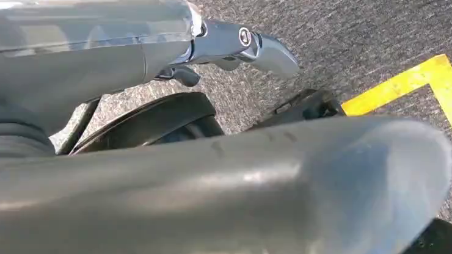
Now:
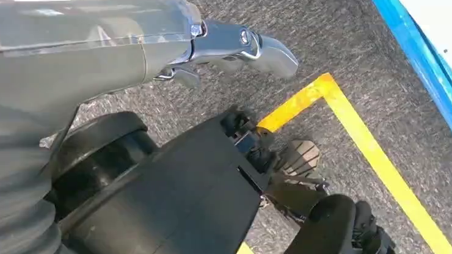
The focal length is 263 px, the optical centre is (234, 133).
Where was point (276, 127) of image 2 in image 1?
[359, 114]
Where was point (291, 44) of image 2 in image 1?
[400, 14]
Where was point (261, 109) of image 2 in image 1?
[345, 91]
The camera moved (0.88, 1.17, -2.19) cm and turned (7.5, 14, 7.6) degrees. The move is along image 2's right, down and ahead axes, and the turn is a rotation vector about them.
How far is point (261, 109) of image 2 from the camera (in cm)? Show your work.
Same point in image 1: (345, 91)
Lens distortion: small
With the camera's turn undone = (345, 91) rotated by (-7.5, -14, -7.6) degrees = (270, 118)
Shift in x = 270 - 261 = 9 px, too small to triangulate
Depth ≈ 31.0 cm
